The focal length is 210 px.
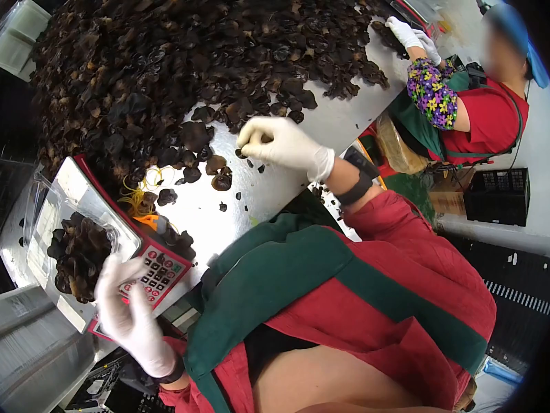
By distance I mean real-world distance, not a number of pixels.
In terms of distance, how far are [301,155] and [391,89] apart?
17.12 inches

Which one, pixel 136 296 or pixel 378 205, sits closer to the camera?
pixel 136 296

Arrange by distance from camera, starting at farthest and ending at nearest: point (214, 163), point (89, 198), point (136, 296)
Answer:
point (214, 163) > point (89, 198) > point (136, 296)

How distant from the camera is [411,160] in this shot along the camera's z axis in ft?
2.424

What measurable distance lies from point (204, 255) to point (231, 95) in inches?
12.42

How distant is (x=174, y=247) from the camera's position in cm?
36.7

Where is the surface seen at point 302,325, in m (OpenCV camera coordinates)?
(0.028, 0.107, 0.169)

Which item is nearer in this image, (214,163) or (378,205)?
(378,205)

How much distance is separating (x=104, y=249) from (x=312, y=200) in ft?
1.507

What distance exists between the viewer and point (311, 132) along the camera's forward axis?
1.361ft

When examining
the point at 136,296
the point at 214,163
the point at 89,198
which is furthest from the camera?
the point at 214,163

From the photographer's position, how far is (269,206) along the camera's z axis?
40.8 cm

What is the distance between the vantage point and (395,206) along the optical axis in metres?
0.303

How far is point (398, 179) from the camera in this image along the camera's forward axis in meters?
1.557

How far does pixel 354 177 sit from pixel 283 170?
0.149 meters

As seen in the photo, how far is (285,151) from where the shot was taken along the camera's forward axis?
0.287 meters

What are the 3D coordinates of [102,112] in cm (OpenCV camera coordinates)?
(-32.3, -18.2, 27.3)

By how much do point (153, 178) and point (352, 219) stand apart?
37.3cm

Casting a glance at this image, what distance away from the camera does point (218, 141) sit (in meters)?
0.380

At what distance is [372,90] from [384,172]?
1.847 feet

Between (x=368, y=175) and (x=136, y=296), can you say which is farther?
(x=368, y=175)

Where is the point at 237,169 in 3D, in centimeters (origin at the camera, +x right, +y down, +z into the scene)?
(-6.9, -6.9, 38.8)

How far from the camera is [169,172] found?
36.3 centimetres
